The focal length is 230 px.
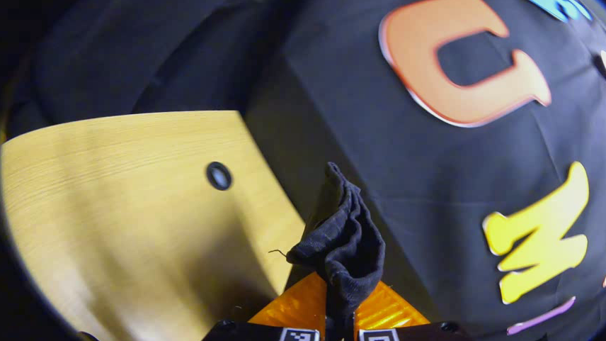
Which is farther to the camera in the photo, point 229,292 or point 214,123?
point 214,123

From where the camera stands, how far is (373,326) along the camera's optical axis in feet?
0.225

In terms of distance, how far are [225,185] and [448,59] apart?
1.478ft

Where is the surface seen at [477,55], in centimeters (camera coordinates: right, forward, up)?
(28.1, 25.2, 23.2)

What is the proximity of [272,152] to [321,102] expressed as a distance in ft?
0.525

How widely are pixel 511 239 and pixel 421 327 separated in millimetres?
428

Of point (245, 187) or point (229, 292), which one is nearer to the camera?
point (229, 292)

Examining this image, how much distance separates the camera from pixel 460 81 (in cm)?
27.7

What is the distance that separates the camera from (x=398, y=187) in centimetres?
35.7

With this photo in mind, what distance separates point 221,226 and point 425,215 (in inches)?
13.45

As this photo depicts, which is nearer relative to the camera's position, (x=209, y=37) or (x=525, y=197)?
(x=525, y=197)

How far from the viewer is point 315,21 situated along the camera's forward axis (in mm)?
330

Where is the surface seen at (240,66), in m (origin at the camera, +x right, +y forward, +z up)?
(-0.147, 0.436, 0.252)

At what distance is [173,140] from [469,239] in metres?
0.561

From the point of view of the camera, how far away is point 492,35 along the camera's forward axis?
225mm

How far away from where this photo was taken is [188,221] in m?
0.288

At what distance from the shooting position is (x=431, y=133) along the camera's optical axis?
1.037 ft

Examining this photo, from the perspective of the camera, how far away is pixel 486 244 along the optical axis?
304 mm

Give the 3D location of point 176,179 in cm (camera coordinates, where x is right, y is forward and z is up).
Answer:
(-19.4, 30.6, -1.3)

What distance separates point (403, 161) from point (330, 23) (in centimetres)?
31.0

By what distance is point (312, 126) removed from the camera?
39.2 centimetres
